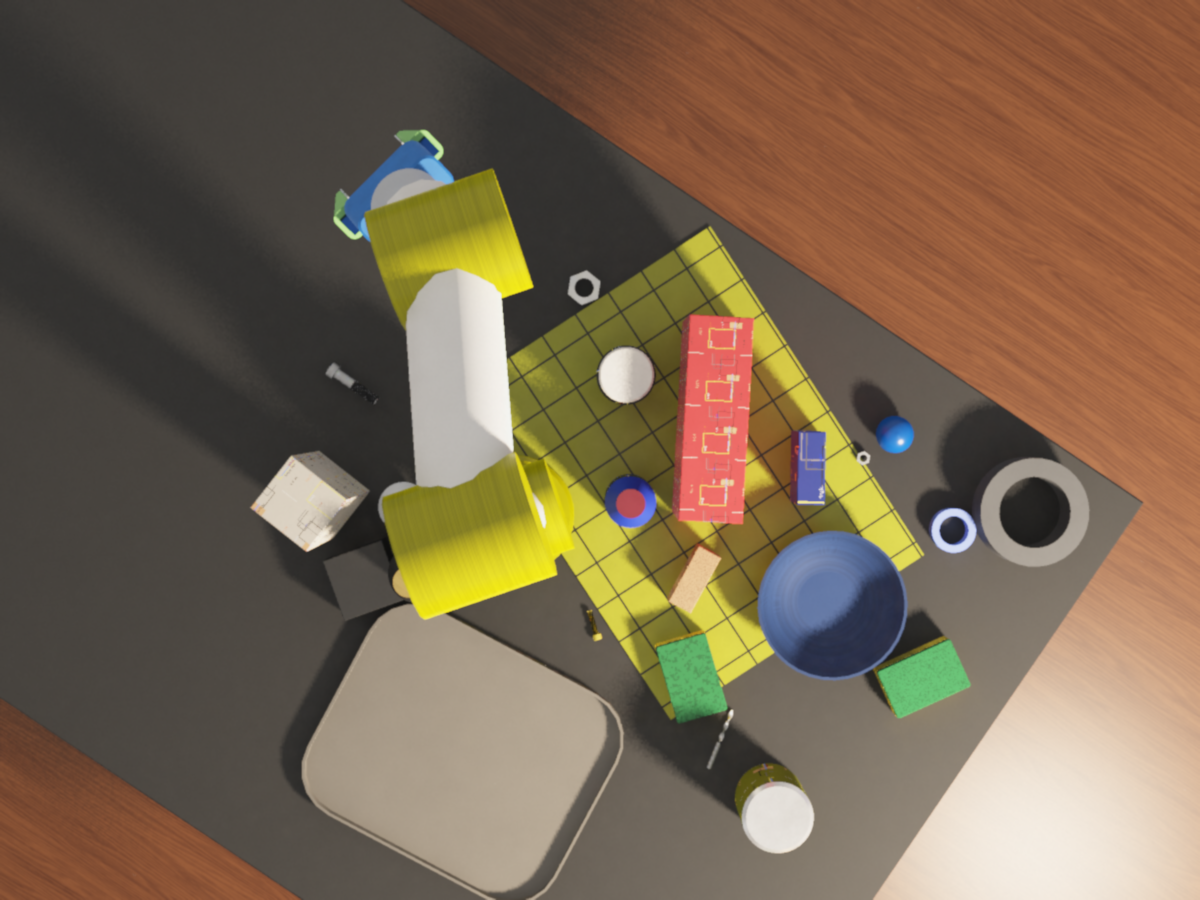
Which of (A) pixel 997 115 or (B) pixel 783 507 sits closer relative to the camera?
(B) pixel 783 507

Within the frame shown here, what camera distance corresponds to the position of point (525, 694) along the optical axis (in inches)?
82.52

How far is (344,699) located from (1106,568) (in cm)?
133.0

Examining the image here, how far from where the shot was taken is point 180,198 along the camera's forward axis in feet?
6.843

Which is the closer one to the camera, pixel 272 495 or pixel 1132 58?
pixel 272 495

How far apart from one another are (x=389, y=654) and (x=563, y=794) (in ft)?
0.796

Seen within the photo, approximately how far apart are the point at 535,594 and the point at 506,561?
0.688 meters

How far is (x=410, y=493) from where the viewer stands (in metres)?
1.434

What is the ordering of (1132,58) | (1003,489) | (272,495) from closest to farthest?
(272,495) < (1003,489) < (1132,58)

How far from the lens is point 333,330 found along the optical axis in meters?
2.089

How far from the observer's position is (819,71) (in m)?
2.898

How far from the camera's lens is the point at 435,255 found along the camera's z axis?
1.461 metres

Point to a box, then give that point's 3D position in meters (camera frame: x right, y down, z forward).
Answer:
(362,578), at (-0.252, 0.136, 2.049)

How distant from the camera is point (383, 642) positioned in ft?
6.872

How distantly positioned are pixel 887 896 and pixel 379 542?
1.249 m

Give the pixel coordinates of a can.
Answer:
(773, 808)

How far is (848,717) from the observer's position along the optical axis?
2.100 metres

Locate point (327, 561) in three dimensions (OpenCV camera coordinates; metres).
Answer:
(-0.289, 0.118, 2.049)

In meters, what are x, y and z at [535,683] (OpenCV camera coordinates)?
(-0.070, 0.253, 2.096)
